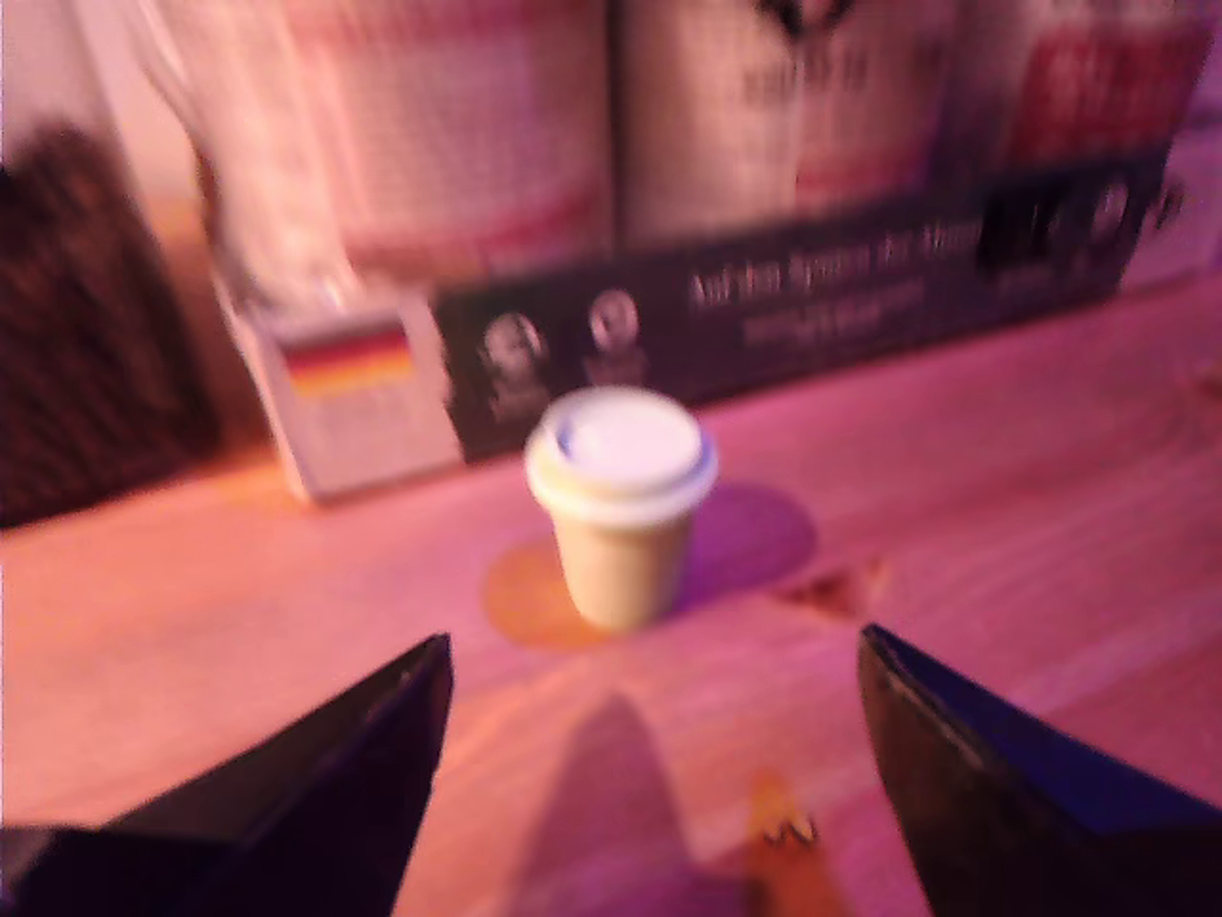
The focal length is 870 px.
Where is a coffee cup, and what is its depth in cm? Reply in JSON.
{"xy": [621, 467], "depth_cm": 15.9}
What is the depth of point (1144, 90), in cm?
24.2
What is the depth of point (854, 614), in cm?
18.5
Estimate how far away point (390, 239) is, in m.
0.187
